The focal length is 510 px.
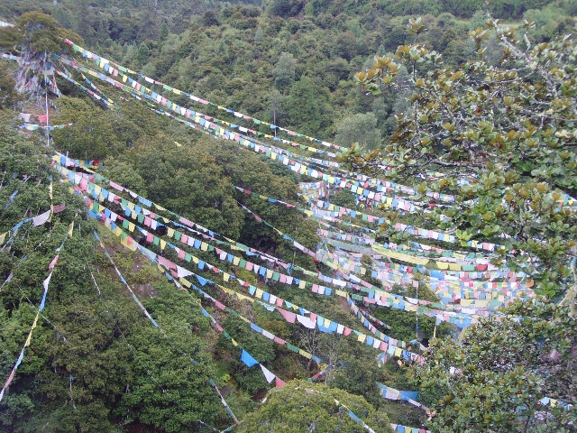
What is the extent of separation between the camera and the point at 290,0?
54.4 metres

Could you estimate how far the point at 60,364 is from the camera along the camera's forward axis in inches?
393

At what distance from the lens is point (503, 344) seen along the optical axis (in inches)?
205

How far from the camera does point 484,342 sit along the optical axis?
17.9 ft

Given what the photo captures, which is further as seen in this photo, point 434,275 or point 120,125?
point 120,125

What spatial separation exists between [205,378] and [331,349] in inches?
192

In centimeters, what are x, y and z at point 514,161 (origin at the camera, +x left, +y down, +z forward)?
(-180, -44, 404)

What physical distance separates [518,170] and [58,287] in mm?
9881

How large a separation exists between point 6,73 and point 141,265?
9140 mm

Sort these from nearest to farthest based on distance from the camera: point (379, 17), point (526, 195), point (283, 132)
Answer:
point (526, 195)
point (283, 132)
point (379, 17)

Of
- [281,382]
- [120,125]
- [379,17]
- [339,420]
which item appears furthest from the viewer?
[379,17]

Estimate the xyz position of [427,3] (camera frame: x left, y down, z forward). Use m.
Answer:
(-14.36, -21.98, 52.22)

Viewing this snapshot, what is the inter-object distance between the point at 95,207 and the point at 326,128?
23495 millimetres

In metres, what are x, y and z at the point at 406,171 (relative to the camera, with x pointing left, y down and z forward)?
(-1.08, -0.41, 4.65)

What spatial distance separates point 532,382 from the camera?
4.28m

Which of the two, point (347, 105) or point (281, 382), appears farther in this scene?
point (347, 105)

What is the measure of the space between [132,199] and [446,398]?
11497 millimetres

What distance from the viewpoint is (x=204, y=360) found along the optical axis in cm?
1216

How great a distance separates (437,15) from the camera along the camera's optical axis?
5088 centimetres

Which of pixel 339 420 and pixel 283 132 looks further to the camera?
pixel 283 132

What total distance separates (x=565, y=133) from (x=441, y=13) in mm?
52091

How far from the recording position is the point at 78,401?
10039mm

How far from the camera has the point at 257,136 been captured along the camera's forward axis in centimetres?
2914
